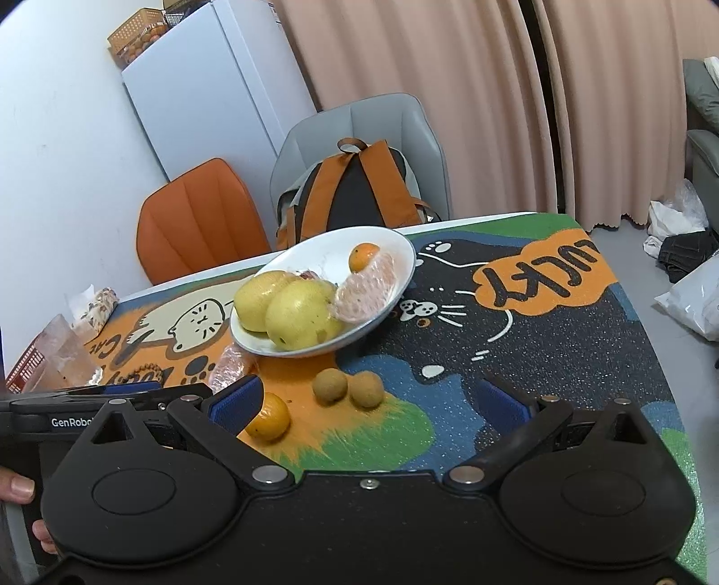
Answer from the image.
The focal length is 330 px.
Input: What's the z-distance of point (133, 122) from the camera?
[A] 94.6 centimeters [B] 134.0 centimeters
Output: A
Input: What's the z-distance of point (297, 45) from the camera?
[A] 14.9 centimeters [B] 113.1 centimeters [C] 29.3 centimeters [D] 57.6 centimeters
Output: B
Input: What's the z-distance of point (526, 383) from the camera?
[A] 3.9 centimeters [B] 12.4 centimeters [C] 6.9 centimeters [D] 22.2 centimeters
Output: D
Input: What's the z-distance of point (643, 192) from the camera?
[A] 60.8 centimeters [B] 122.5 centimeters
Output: B
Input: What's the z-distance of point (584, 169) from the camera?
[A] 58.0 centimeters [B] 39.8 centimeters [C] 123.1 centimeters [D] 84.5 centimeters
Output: C
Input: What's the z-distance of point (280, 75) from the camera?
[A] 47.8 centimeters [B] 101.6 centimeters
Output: B
